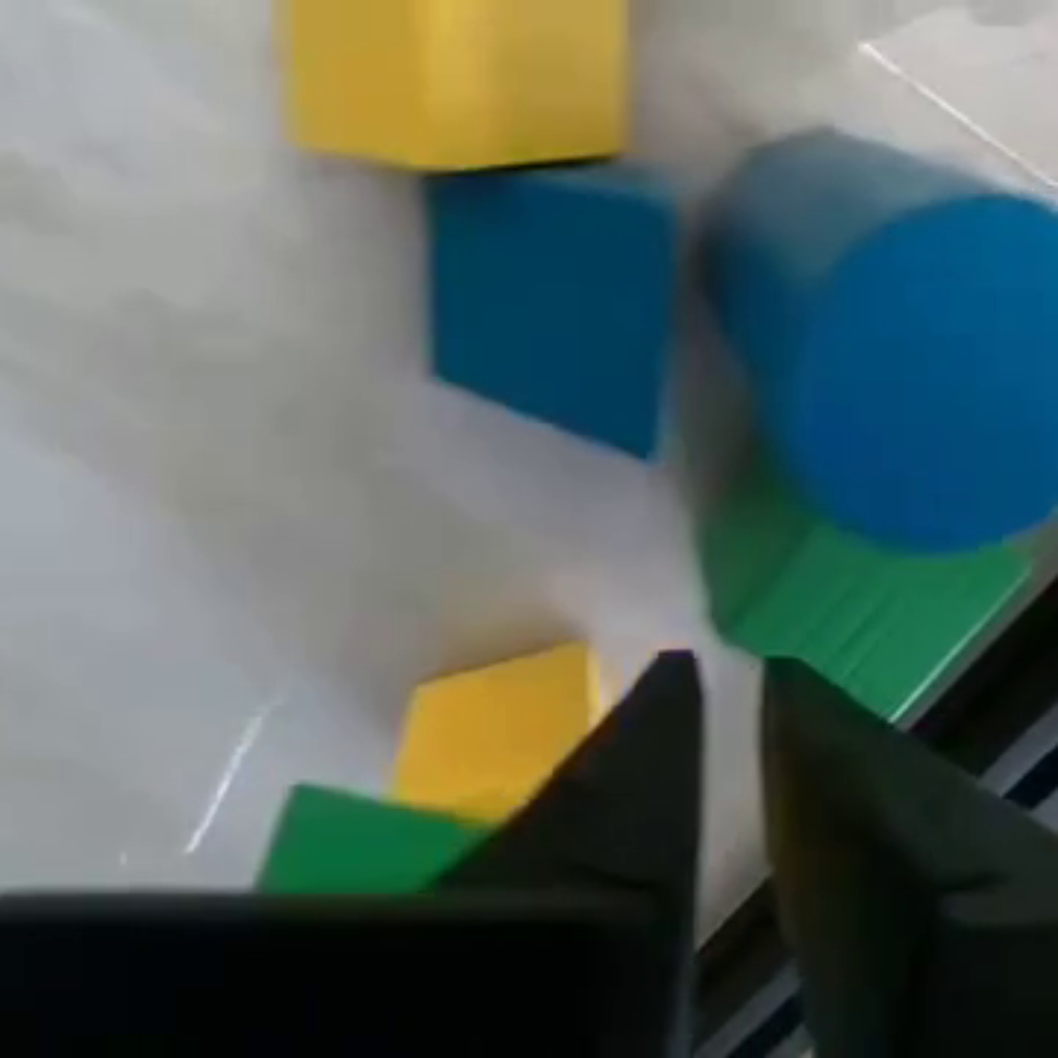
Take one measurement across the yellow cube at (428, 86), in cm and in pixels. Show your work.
Real span ≈ 4.4 cm
Edges: (283, 86), (630, 86)
Span in pixels = 630 − 283 = 347 px
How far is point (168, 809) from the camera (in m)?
0.194
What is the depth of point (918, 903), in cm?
6.4
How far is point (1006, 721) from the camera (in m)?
0.160
